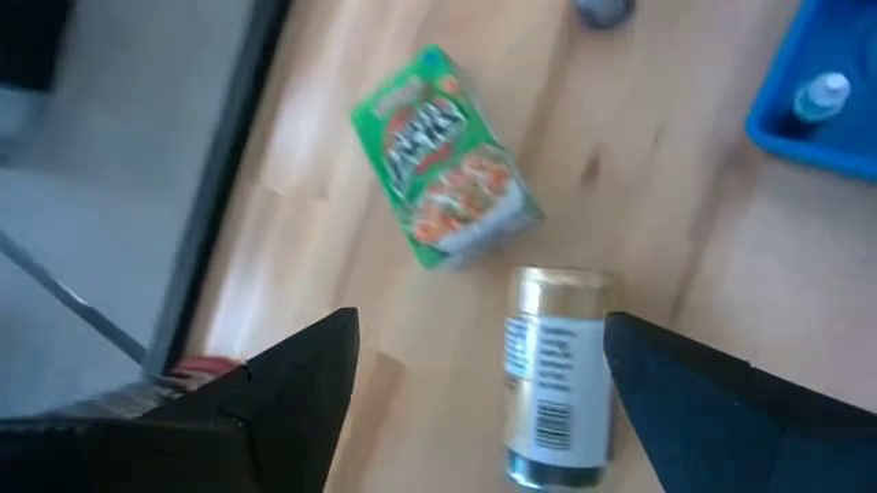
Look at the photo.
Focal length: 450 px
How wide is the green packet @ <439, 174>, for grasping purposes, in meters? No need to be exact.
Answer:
0.07 meters
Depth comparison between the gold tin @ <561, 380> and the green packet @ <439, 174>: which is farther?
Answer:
The green packet
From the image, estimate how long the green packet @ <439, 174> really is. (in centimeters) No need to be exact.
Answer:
12 centimeters
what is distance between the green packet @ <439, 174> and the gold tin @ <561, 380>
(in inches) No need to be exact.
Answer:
5 inches
